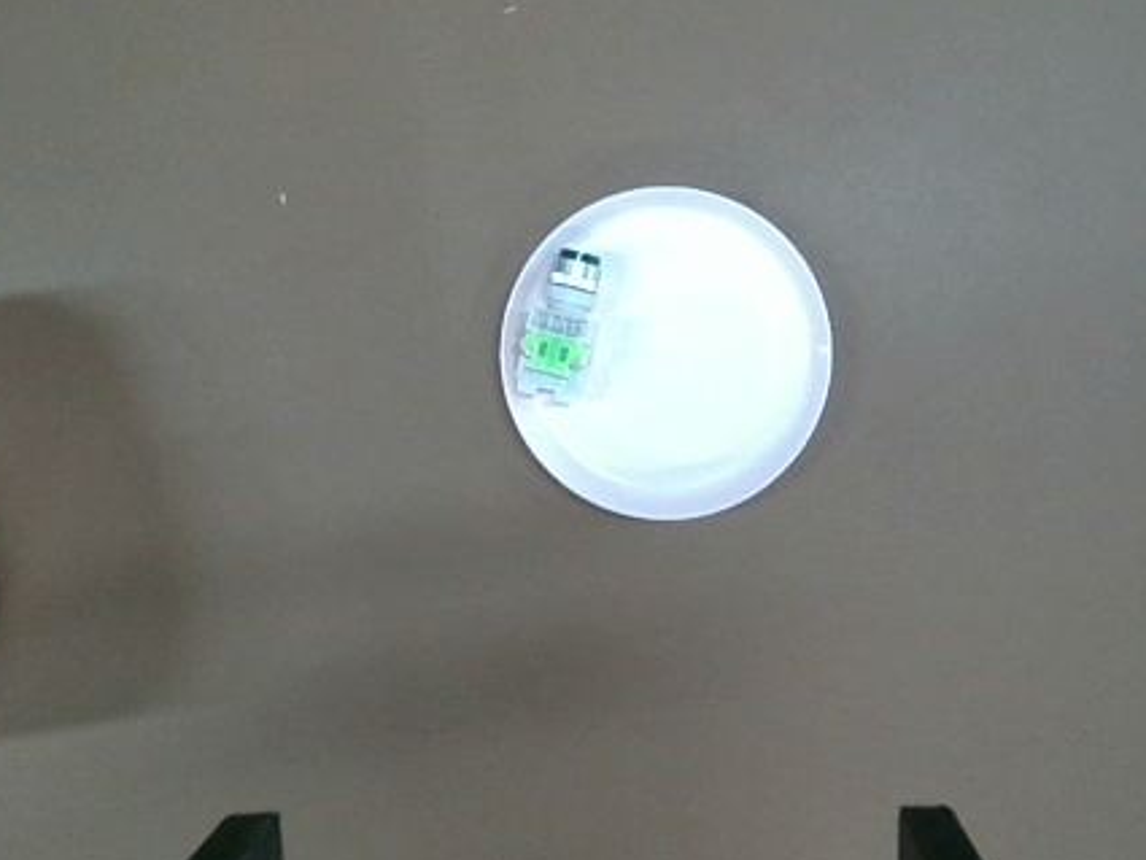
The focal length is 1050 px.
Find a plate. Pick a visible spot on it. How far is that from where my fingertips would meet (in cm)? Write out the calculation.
Where the fingertips would meet: pixel (593, 829), depth ≈ 16.4 cm
Plate: pixel (713, 351), depth ≈ 58.9 cm
Forward = object depth - fingertip depth = 58.9 - 16.4 = 42.5 cm
Right of the fingertips ≈ 4.0 cm
Down from the fingertips ≈ -11.5 cm
Total distance = √(forward² + right² + down²) = √(42.5² + 4.0² + (-11.5)²) = 44.2 cm
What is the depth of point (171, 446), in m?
0.61
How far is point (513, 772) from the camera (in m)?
0.62
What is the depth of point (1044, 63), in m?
0.57
